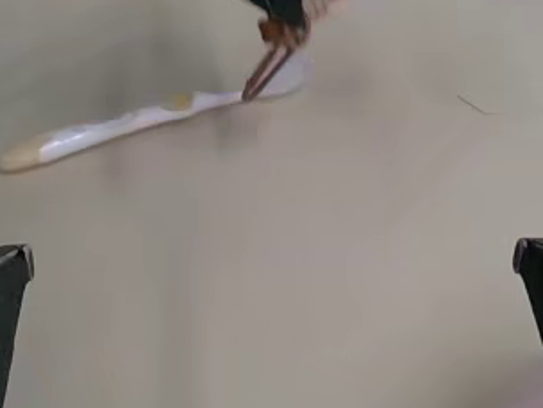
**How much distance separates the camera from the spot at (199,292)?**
12.4 in.

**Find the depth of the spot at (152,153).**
14.9 in.

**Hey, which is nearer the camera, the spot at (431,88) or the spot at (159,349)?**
The spot at (159,349).

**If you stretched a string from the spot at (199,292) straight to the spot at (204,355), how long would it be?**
1.3 in.

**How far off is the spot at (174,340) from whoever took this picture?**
11.7 in.

